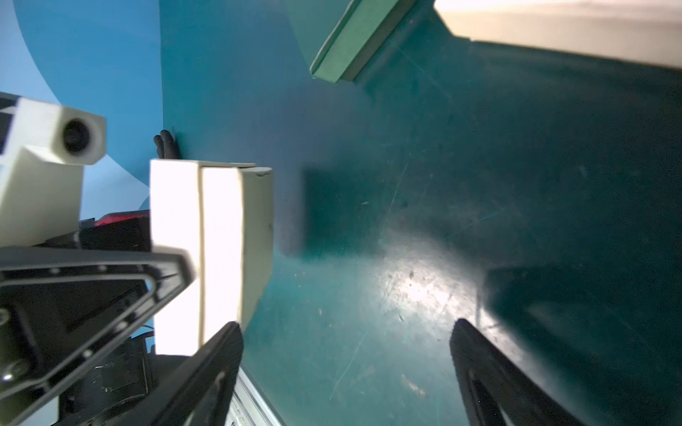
camera range to pixel [402, 184] (inches) = 5.1
camera range to pixel [80, 157] (inches) = 5.7
camera range to pixel [478, 408] (inches) = 3.1
camera range to pixel [228, 244] (inches) = 4.4
camera range to pixel [275, 223] (inches) = 8.6
camera range to pixel [466, 51] (inches) = 4.1
